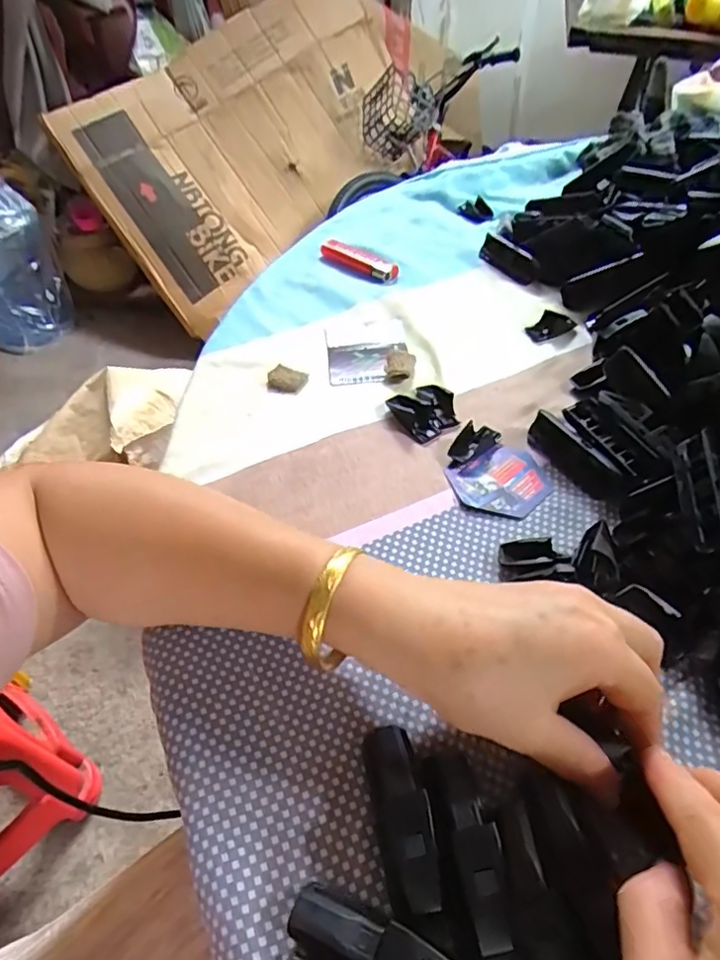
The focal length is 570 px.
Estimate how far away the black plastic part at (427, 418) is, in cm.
38.2
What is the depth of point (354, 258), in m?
0.519
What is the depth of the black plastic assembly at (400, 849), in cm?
22.4
